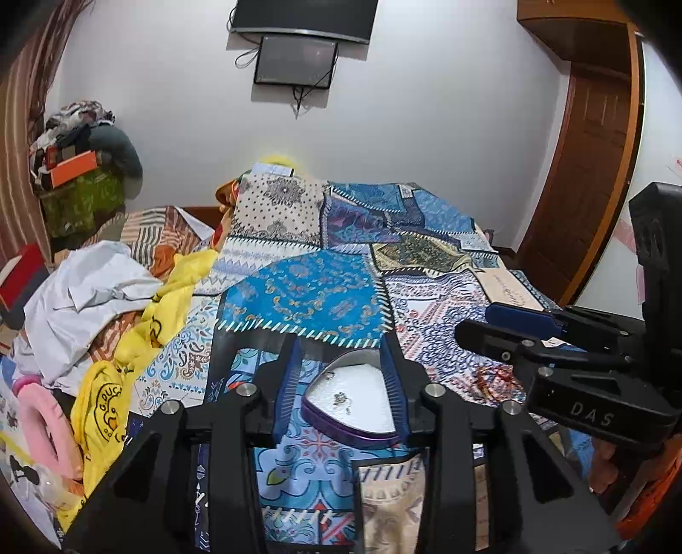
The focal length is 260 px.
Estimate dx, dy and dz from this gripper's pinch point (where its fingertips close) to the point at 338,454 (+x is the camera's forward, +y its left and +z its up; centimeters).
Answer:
(6.0, 0.3, -12.3)

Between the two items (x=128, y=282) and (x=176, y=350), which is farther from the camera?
(x=128, y=282)

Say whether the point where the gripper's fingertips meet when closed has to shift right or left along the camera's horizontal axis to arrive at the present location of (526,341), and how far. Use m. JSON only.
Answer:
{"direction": "right", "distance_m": 0.091}

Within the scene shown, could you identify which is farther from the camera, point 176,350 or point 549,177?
point 549,177

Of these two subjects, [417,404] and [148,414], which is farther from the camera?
[148,414]

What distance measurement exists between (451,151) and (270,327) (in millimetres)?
1702

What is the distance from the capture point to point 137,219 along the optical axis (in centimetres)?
76.4

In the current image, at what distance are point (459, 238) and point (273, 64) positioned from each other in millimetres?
1202

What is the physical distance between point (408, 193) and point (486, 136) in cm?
117.1

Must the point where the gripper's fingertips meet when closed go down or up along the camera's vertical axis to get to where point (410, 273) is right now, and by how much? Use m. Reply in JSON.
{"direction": "up", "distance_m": 0.036}

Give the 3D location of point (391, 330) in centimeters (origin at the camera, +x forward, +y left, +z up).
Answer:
(33.7, -6.5, -7.3)

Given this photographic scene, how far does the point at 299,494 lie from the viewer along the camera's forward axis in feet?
0.513

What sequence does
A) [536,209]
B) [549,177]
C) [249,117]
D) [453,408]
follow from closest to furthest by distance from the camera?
[453,408]
[249,117]
[549,177]
[536,209]

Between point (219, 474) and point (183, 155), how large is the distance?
1634 millimetres

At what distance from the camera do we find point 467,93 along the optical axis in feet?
4.103

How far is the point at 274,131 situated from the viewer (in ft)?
4.145

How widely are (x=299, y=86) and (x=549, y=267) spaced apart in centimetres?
215.2

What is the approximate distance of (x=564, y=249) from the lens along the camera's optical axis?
1446mm

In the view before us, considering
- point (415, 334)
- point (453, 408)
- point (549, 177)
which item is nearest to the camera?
point (453, 408)

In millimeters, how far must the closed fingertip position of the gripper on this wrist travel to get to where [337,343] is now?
182

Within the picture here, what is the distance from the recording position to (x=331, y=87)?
45.78 inches

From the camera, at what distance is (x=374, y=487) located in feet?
0.536

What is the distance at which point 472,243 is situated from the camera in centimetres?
73.3

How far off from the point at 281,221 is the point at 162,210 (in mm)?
589

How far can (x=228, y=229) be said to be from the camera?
2.072 ft

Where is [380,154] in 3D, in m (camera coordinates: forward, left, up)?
(1.453, -0.234, 0.724)

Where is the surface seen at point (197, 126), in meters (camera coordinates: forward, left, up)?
(1.127, 0.803, 0.826)
